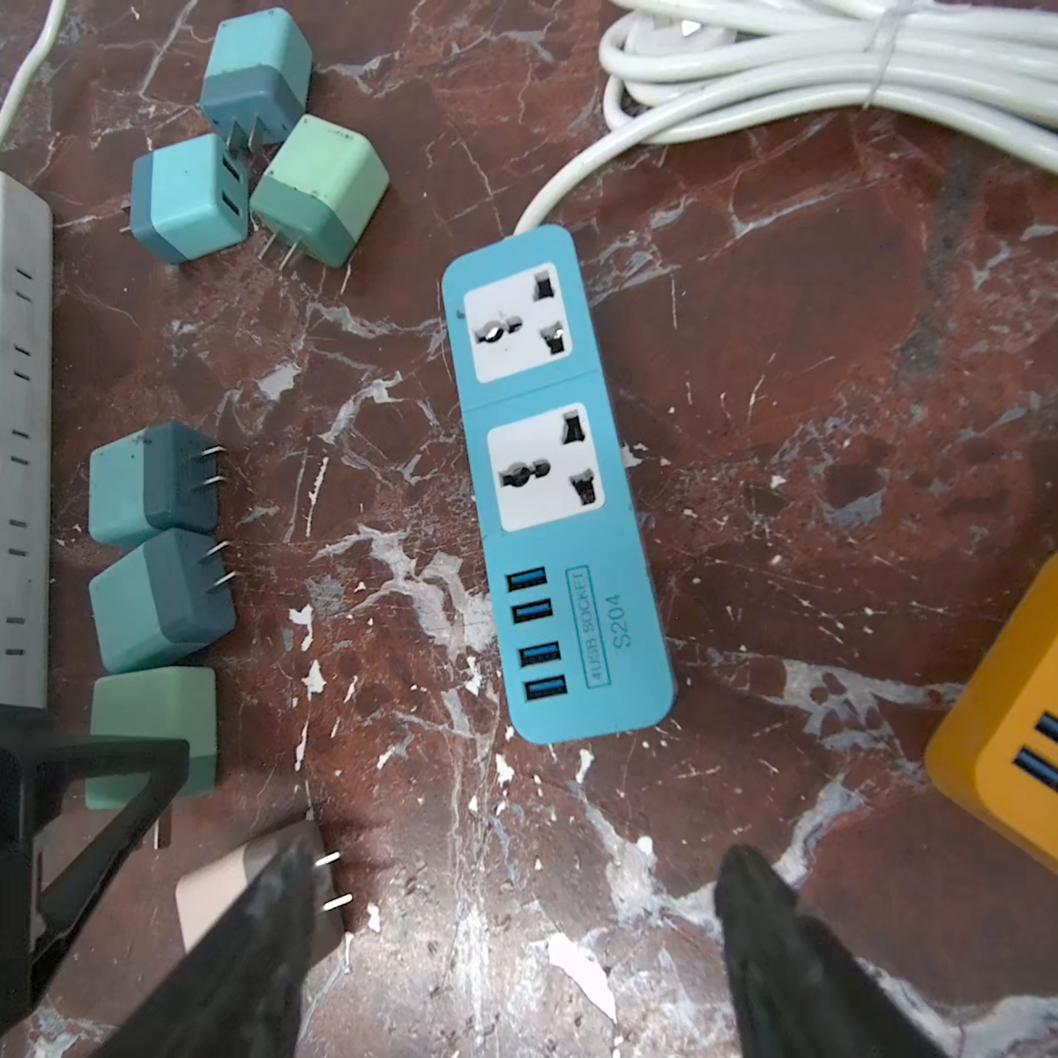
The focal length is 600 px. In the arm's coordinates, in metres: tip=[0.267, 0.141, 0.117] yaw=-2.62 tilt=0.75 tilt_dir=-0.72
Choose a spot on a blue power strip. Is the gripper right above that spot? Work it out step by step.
Blue power strip: at (586, 666)
Going straight down, the gripper lands at: (609, 776)
Error right in the image ≈ -0.002 m
Error up in the image ≈ 0.033 m
Image right, in the arm's axes = (cos(yaw), sin(yaw)) = (cos(-2.62), sin(-2.62)) = (-0.867, -0.498)
Image up, in the arm's axes = (-sin(yaw), cos(yaw)) = (0.498, -0.867)
Move = error right × image right + error up × image up = -0.002 × (-0.867, -0.498) + 0.033 × (0.498, -0.867) = (0.018, -0.028) m
New position = tip + move = (0.267, 0.141) + (0.018, -0.028) = (0.285, 0.113) m
Length of the move = √(0.018² + (-0.028)²) = 0.033 m
Lined up (within 0.02 m)? 0.033 ≥ 0.02, so no
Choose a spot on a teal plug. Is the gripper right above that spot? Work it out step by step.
Teal plug: at (163, 607)
Going straight down, the gripper lands at: (609, 776)
Error right in the image ≈ -0.165 m
Error up in the image ≈ 0.053 m
Image right, in the arm's axes = (cos(yaw), sin(yaw)) = (cos(-2.62), sin(-2.62)) = (-0.867, -0.498)
Image up, in the arm's axes = (-sin(yaw), cos(yaw)) = (0.498, -0.867)
Move = error right × image right + error up × image up = -0.165 × (-0.867, -0.498) + 0.053 × (0.498, -0.867) = (0.169, 0.036) m
New position = tip + move = (0.267, 0.141) + (0.169, 0.036) = (0.436, 0.177) m
Length of the move = √(0.169² + 0.036²) = 0.173 m
Lined up (within 0.02 m)? 0.173 ≥ 0.02, so no
